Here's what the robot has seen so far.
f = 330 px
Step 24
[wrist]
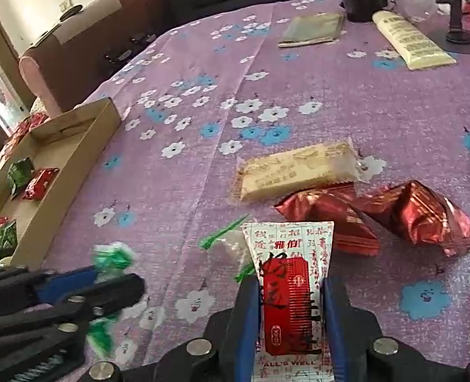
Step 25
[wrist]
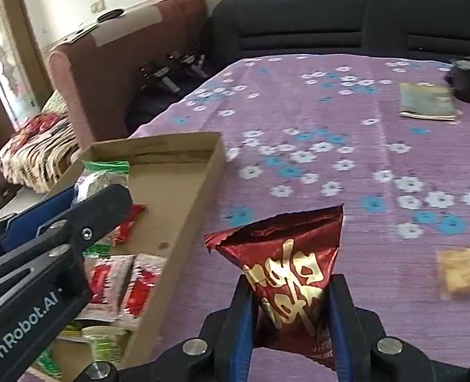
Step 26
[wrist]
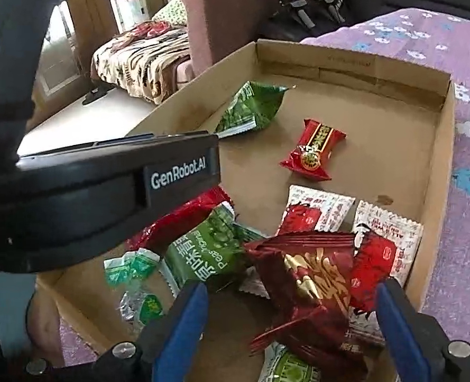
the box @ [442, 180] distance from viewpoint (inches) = 6.1
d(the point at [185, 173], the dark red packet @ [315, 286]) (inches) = 2.4
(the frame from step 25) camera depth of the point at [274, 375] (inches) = 7.3
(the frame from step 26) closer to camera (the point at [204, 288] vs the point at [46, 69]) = point at [204, 288]
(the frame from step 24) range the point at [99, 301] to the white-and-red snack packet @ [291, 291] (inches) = 4.1
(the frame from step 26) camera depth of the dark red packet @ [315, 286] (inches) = 4.4
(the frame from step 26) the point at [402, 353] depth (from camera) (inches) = 2.9
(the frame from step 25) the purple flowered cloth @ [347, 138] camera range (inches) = 14.6
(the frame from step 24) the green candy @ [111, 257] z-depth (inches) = 7.2
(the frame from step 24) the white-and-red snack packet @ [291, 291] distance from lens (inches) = 4.4
